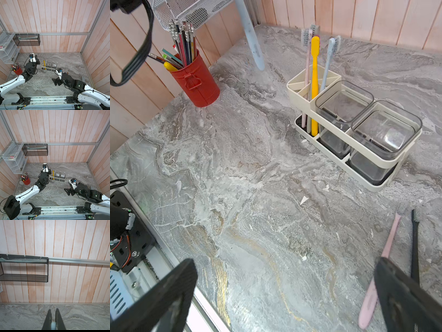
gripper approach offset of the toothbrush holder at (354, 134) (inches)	9
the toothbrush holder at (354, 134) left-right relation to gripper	right
